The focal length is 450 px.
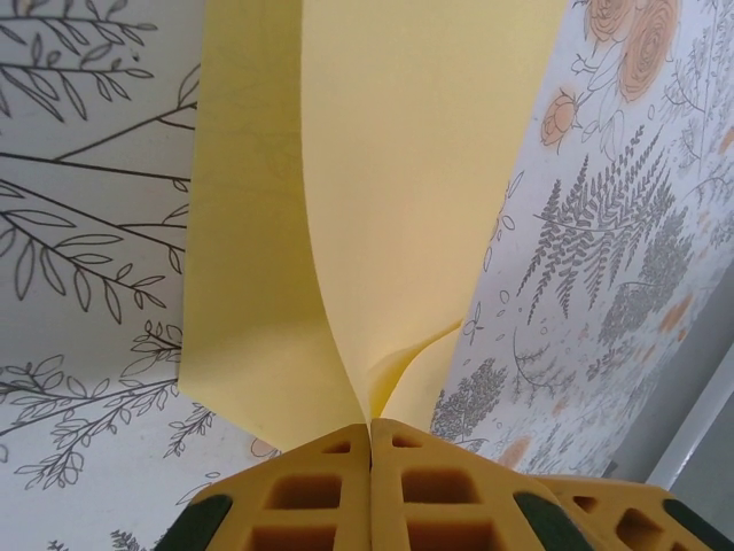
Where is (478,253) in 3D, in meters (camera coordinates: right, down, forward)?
(0.038, -0.007, 0.148)

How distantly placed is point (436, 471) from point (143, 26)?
0.082 m

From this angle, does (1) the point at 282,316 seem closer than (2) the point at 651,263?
Yes

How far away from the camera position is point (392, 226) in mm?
111

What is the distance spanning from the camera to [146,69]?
7.0 centimetres

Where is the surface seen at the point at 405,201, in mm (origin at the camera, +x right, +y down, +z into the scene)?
(11, -18, 112)

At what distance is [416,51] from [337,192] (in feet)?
0.118

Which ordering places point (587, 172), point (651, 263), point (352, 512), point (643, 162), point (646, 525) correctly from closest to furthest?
1. point (352, 512)
2. point (646, 525)
3. point (587, 172)
4. point (643, 162)
5. point (651, 263)

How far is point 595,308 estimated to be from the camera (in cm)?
26.5

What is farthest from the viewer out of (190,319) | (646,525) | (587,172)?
(587,172)

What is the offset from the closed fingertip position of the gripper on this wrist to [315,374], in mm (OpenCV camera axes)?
(-13, -11, 16)

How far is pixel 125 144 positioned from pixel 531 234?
0.145 metres

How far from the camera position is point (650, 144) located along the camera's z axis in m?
0.211

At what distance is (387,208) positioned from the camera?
108 millimetres

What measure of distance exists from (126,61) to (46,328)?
4.7cm

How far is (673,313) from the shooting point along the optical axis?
423 mm

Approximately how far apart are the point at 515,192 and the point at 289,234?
92mm

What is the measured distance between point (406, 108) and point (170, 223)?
0.057 meters

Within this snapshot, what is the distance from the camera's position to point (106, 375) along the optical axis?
3.45 inches

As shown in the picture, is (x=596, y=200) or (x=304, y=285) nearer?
(x=304, y=285)

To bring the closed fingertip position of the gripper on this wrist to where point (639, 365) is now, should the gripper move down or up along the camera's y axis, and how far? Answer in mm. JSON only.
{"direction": "down", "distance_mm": 51}

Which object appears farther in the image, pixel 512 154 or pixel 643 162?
pixel 643 162

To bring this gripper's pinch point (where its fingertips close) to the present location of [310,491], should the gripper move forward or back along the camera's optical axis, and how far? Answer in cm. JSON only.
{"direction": "back", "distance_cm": 2.1}

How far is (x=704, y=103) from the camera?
0.233 metres

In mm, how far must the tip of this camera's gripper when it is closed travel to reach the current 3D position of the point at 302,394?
26

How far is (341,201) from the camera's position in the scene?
0.097 meters

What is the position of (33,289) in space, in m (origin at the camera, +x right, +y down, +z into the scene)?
(-0.054, 0.002, 0.073)
